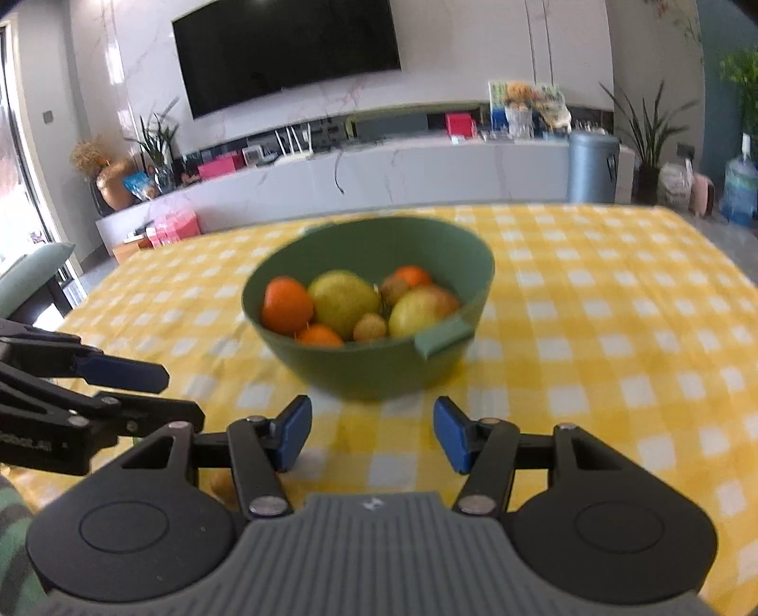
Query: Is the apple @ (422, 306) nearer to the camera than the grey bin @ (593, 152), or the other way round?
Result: apple
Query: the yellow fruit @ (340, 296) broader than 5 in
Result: No.
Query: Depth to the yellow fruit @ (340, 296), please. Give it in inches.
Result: 10.9
